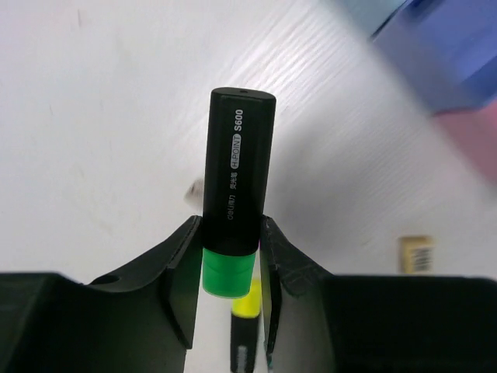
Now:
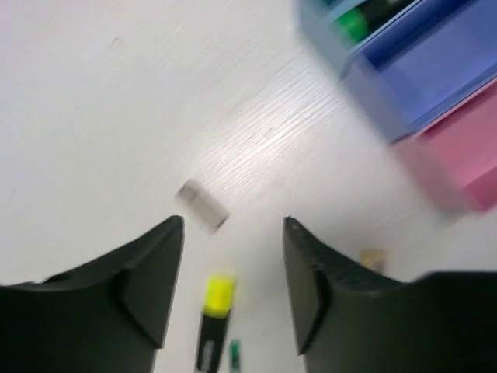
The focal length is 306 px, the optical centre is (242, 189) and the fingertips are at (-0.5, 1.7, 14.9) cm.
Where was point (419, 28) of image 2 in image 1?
out of view
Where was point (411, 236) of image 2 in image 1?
[456, 218]
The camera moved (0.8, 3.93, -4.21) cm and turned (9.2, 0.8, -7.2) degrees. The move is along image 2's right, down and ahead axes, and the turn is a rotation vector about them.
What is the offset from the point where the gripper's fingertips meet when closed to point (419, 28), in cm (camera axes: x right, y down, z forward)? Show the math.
In image 1: out of view, so can't triangulate
Depth by eye: about 26.5 cm
Right of the camera: about 15.6 cm
Down from the camera: about -14.2 cm
From the fingertips = (right, down, depth) - fingertips = (15.6, -14.2, 26.5) - (-0.5, 1.7, 14.9) = (16.1, -15.9, 11.6) cm
Is that point where the fingertips would close? no
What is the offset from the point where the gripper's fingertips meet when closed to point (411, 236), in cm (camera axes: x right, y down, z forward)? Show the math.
In image 1: (456, 218)
Lens distortion: small
Corrected for the turn = (456, 218) rotated by (-9.2, -0.8, 7.2) degrees = (449, 296)
Shift in y = 296 - 236 = 60 px
Pixels from centre = 296 - 189 = 107 px
Depth = (focal length * move down - pixels from centre * move ahead) / shift = (306 * 3.93 - 107 * (-4.21)) / 60 = (1202.58 - (-450.47)) / 60 = 1653.05 / 60 = 27.6 cm
Right of the camera = (x - centre x) * depth / focal length = (411 - 242) * 27.6 / 306 = 15.2 cm
Down from the camera = (y - centre y) * depth / focal length = (236 - 189) * 27.6 / 306 = 4.2 cm
From the fingertips = (right, down, depth) - fingertips = (15.2, 4.2, 27.6) - (-0.5, 1.7, 14.9) = (15.7, 2.5, 12.7) cm
Is that point where the fingertips would close? no
